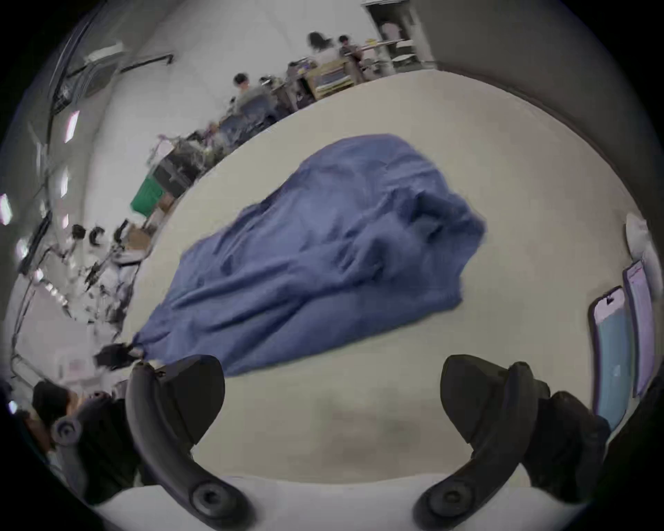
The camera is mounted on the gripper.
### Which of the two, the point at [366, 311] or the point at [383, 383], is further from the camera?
the point at [366, 311]

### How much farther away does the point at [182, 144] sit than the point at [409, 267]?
2184 mm

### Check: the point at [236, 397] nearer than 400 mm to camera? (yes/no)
yes

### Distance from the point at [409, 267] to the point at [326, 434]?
185 mm

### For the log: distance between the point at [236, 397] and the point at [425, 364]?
237 mm

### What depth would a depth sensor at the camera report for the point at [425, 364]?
144 mm

